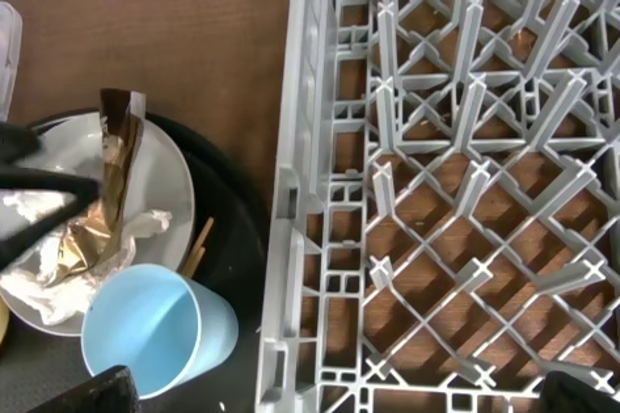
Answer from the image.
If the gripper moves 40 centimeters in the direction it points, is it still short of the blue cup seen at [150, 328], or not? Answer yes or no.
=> No
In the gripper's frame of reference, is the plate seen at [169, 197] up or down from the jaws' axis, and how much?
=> 4.6 centimeters down
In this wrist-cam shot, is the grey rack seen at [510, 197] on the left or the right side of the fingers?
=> Right
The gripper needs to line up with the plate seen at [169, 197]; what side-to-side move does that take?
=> 13.8 centimeters left
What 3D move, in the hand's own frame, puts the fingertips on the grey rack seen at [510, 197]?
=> 12.7 centimeters right; 3.4 centimeters down; 22.6 centimeters forward
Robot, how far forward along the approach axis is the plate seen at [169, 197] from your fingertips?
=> About 25.8 centimeters
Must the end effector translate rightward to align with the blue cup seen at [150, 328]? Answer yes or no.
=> No
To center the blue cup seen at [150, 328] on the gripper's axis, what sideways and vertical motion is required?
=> 12.7 centimeters left; 10.6 centimeters down
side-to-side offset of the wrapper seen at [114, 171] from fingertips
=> 16.5 centimeters left
